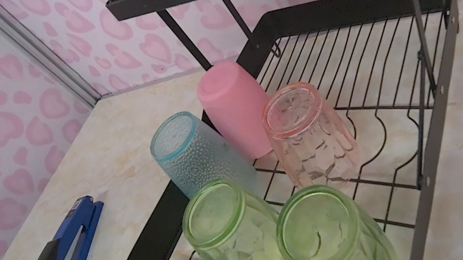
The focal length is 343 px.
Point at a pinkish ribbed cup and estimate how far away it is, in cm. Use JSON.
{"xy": [307, 134], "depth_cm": 30.3}
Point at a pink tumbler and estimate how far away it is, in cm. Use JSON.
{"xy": [233, 102], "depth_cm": 37.6}
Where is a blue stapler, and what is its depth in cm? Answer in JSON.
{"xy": [69, 250], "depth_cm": 51.7}
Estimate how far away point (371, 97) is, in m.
0.432
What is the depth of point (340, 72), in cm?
48.4
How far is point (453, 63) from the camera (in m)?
0.407
